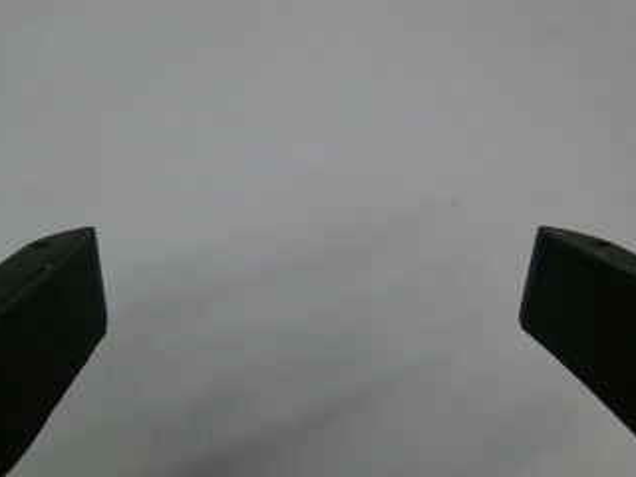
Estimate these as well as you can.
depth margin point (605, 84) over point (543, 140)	3.4cm
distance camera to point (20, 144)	15.9cm
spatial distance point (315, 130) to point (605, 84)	16.7cm
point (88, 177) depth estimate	15.5cm
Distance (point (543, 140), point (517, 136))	1.2cm
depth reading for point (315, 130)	18.7cm
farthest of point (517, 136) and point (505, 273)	point (517, 136)
